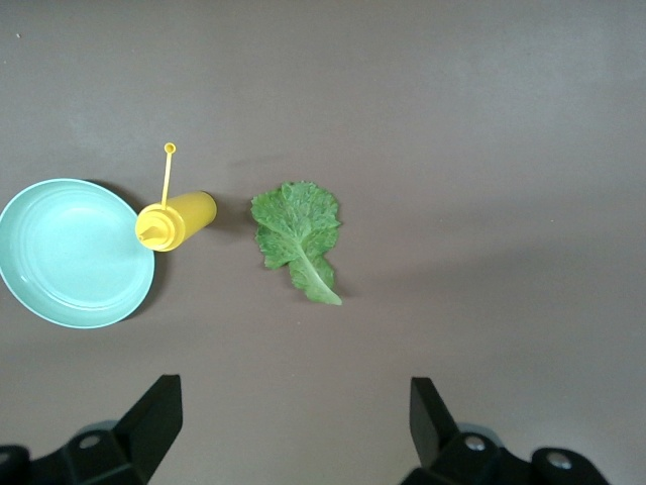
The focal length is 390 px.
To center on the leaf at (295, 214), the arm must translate left.
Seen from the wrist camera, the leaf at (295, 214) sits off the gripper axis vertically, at 58 millimetres up.
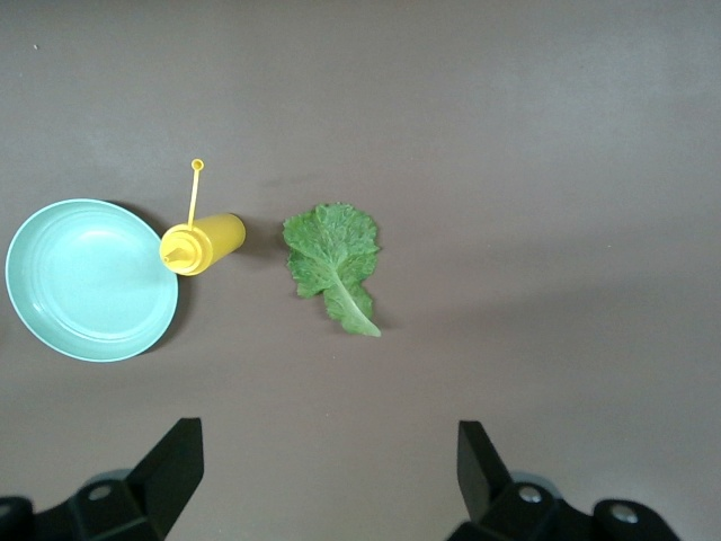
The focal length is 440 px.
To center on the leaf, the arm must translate left.
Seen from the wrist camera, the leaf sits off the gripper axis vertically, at 60 millimetres up.
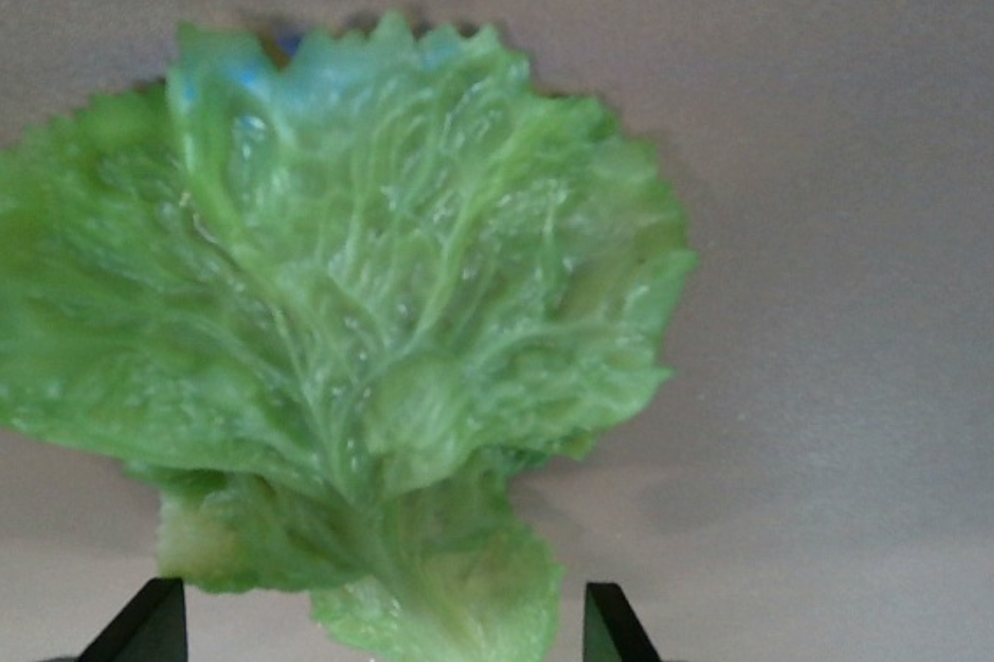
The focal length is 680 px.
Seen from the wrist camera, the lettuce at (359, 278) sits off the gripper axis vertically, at 77 millimetres up.
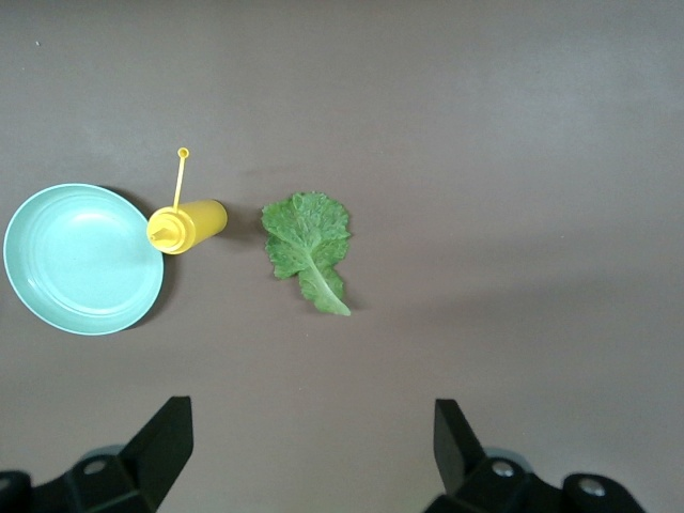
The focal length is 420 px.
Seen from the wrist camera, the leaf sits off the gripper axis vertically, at 59 millimetres up.
